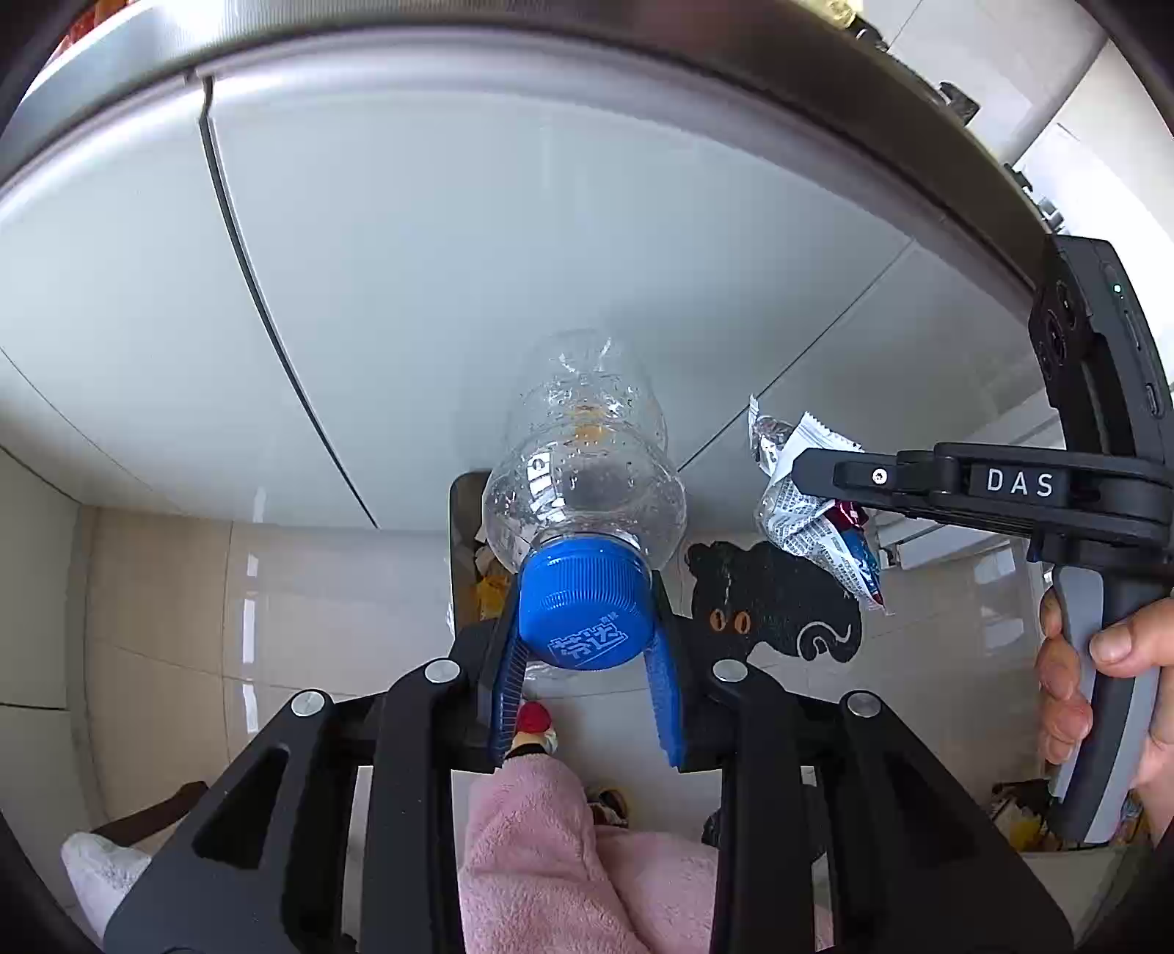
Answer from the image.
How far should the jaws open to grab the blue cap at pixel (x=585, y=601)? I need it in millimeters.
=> 28mm
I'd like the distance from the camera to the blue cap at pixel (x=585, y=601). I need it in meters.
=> 0.086m
